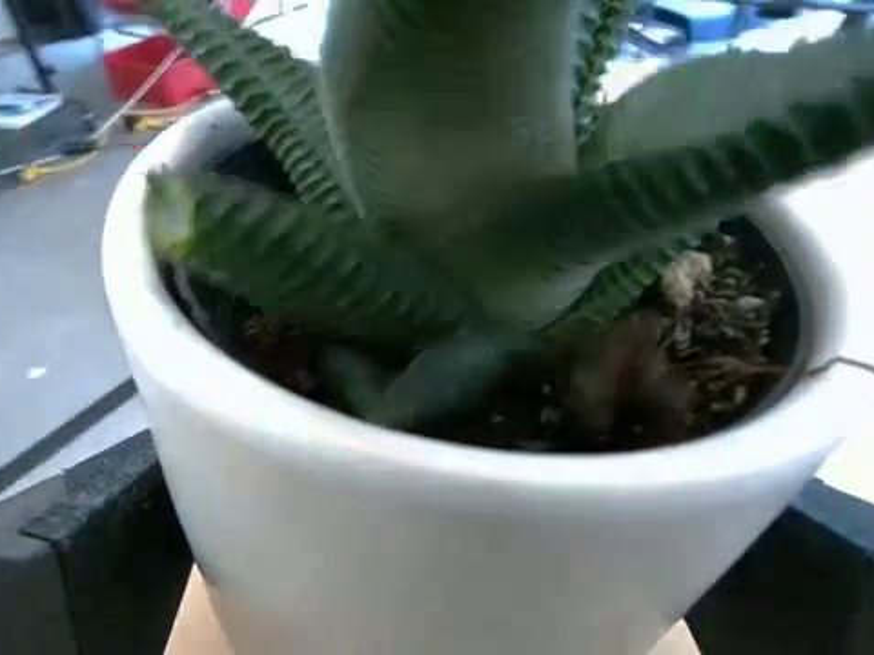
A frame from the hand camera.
To center the striped succulent on the gripper's axis, what sideways and vertical motion is required? Answer in a sentence.
Answer:
The sideways and vertical offset from the gripper's axis to the striped succulent is 0.004m right and 0.047m up.
left/right distance from the fingertips to the white pot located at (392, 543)
Answer in a sentence.
Answer:
The TCP must translate sideways to align with the white pot, by 0.008m left.
